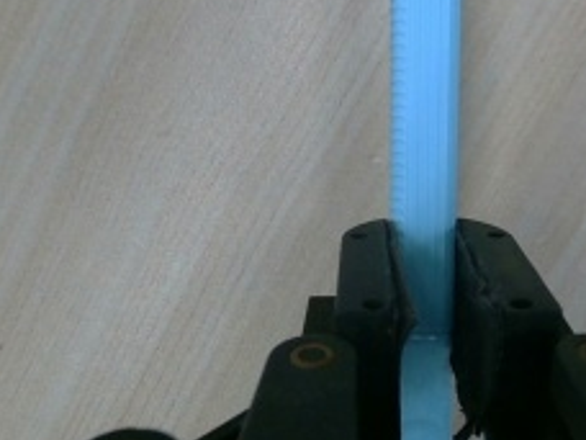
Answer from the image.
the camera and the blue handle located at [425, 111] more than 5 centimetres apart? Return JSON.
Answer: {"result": true}
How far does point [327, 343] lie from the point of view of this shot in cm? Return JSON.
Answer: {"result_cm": 7.1}
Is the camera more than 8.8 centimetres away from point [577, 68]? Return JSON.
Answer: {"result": true}
